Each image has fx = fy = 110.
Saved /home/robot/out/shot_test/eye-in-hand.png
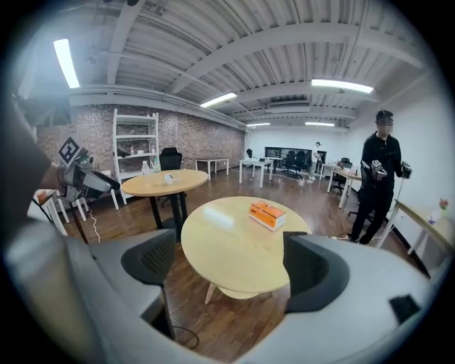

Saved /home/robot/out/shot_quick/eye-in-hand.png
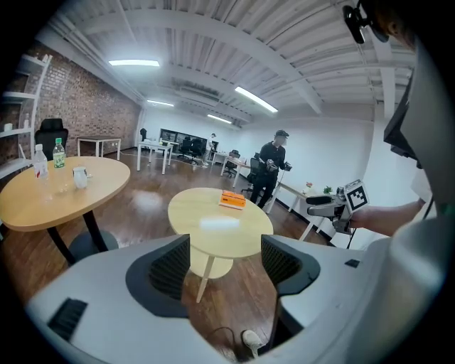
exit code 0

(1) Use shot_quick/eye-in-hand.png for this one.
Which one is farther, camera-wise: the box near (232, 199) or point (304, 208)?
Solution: Of the pair the box near (232, 199) and point (304, 208), the one farther out is point (304, 208).
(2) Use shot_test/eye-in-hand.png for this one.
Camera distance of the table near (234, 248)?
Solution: From where the picture was taken, the table near (234, 248) is about 0.33 m away.
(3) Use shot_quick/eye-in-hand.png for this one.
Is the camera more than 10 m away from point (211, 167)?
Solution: no
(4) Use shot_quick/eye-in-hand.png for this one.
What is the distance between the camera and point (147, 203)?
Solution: The estimated depth of point (147, 203) from the camera is 1.39 m.
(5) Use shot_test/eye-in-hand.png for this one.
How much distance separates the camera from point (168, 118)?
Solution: In camera coordinates, point (168, 118) has a depth of 2.79 m.
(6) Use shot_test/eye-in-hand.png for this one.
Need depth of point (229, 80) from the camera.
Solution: The camera's distance to point (229, 80) comes out to 2.24 m.
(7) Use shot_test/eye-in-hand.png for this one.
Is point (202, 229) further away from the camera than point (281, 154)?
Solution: no
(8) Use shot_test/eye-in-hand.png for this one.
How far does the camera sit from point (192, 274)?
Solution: The range from the camera to point (192, 274) is 0.72 m.
